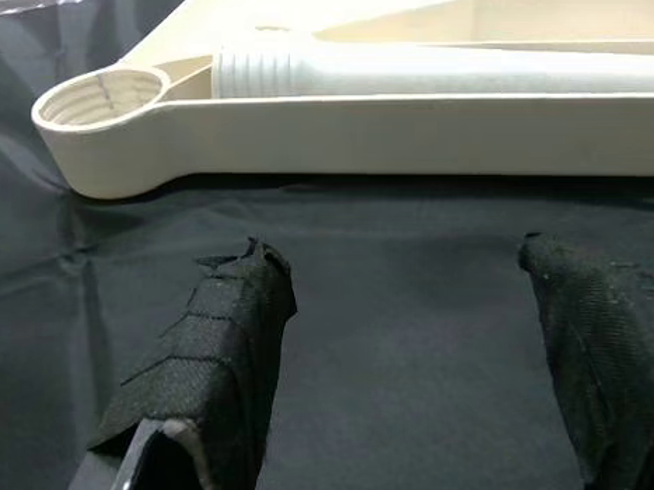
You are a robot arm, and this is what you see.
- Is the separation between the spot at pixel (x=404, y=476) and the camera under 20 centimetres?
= Yes
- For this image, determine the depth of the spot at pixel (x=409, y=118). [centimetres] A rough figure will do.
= 20
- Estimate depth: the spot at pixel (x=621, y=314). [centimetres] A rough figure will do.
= 7
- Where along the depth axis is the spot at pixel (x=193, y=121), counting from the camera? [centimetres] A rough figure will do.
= 21
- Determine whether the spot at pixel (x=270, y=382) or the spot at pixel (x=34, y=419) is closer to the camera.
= spot at pixel (x=270, y=382)
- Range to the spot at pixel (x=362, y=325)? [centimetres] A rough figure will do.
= 17
